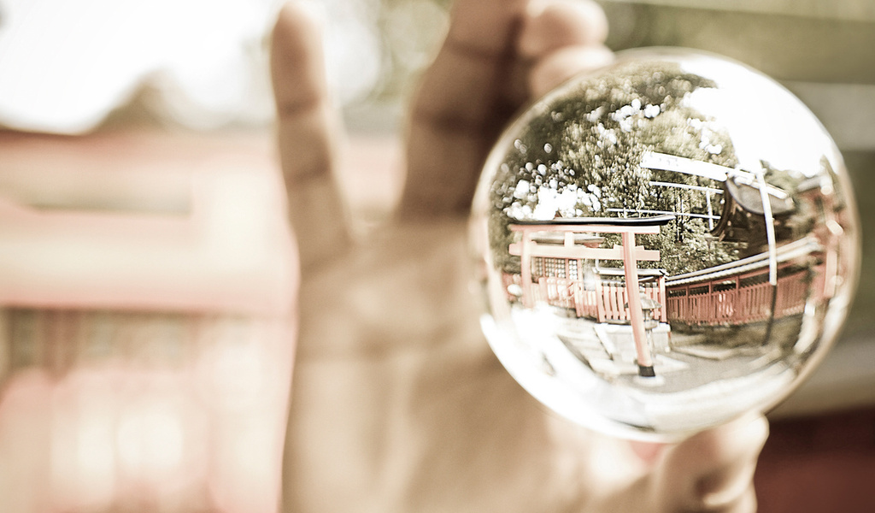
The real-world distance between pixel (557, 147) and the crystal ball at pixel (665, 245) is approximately 3.0 centimetres.
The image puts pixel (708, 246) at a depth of 13.7 centimetres.
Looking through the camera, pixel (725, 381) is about 14.7 centimetres away.
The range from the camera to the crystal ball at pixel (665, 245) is 13.7 centimetres.
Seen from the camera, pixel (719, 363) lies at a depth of 14.4 centimetres.
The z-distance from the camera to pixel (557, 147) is 14.9 centimetres.
